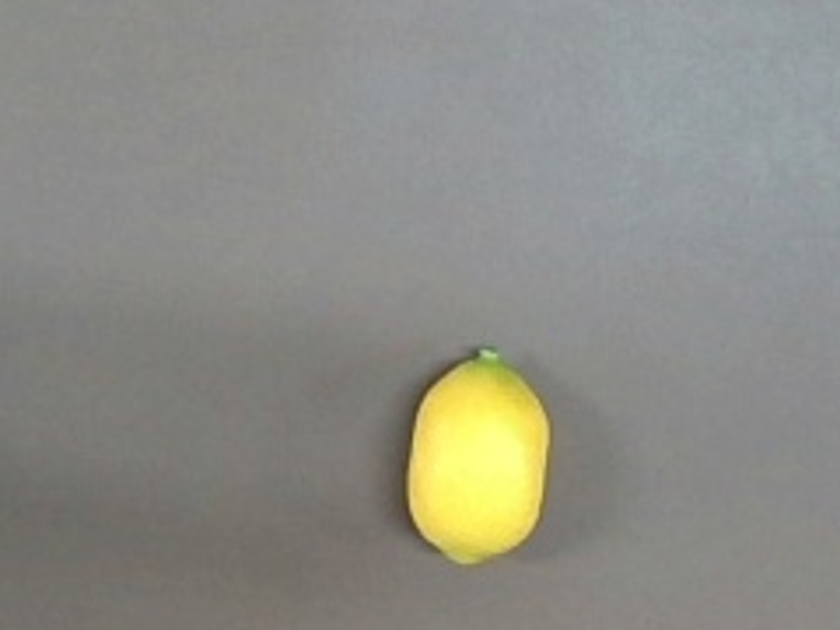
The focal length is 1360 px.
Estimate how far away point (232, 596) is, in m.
0.640
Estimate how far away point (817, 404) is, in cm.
61.9
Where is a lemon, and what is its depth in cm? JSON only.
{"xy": [477, 432], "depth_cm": 56.4}
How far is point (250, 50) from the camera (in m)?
0.593
